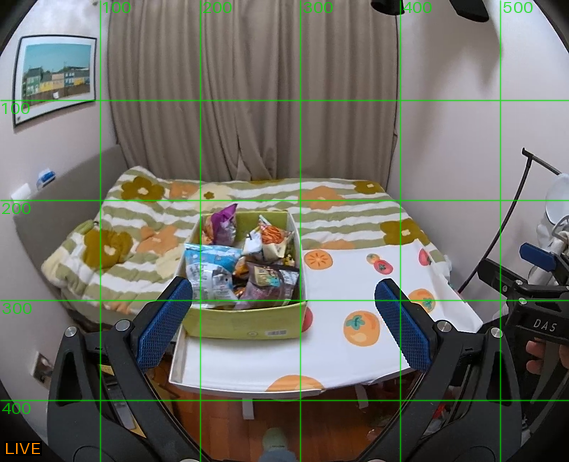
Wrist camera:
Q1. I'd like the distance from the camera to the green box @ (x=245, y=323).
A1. Depth: 37 centimetres.

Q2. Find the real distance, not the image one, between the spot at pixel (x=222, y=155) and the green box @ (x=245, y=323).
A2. Estimated: 135 centimetres.

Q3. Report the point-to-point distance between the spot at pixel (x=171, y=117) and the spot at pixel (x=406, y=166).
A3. They're about 173 centimetres apart.

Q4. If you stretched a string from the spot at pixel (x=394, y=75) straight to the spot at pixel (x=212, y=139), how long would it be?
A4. 144 centimetres

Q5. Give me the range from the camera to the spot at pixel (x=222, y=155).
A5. Maybe 148 centimetres.

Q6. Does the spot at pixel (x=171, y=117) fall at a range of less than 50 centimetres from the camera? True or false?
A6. False

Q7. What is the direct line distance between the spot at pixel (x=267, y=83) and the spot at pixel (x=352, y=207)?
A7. Straight line: 101 centimetres.

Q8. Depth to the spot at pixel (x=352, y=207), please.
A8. Somewhere near 133 centimetres.

